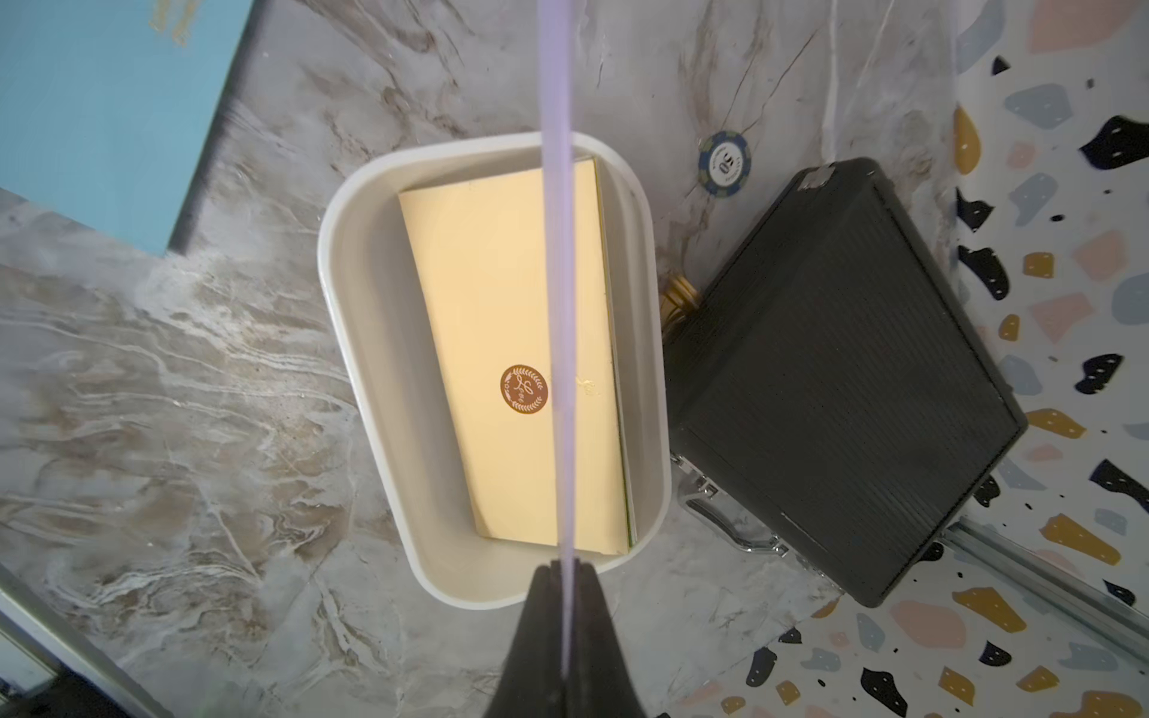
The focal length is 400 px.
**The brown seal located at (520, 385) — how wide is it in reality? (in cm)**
Something like 3.0 centimeters.

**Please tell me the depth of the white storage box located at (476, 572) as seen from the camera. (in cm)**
The depth is 26.4 centimeters.

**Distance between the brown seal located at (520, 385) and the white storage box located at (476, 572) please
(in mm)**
123 millimeters or so.

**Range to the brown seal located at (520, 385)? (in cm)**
Roughly 23.8 centimeters.

